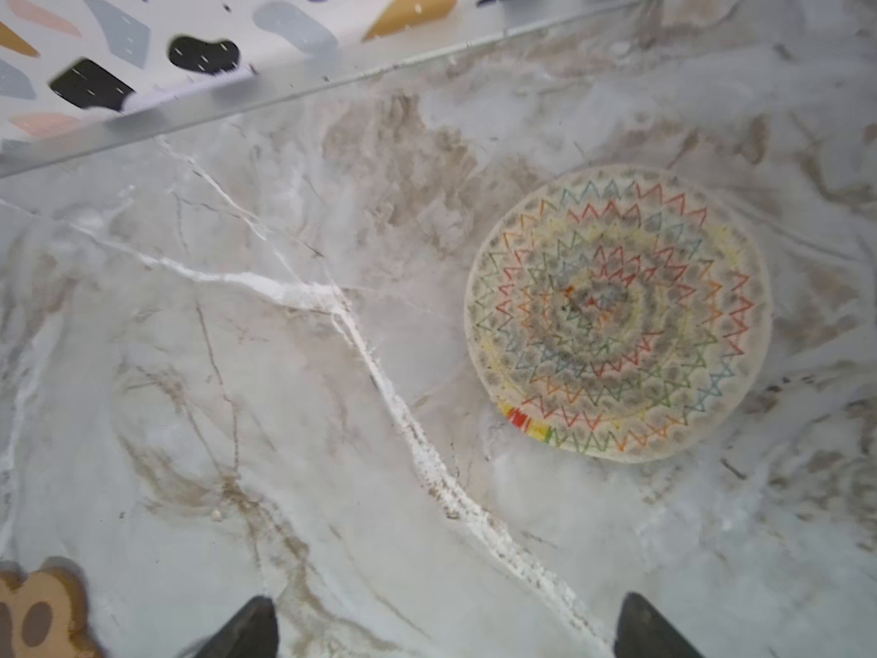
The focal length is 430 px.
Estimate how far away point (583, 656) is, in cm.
14.8
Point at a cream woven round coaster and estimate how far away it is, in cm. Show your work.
Position in the image: (617, 301)
Endpoints: (527, 196), (707, 432)
Apparent size = sqrt((707 - 527)**2 + (432 - 196)**2) = 297 px
Physical size ~ 10.7 cm
Depth = focal length * physical size / apparent size = 430 * 10.7 / 297 = 15.5 cm
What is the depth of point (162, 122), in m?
0.28
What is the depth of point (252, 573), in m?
0.20
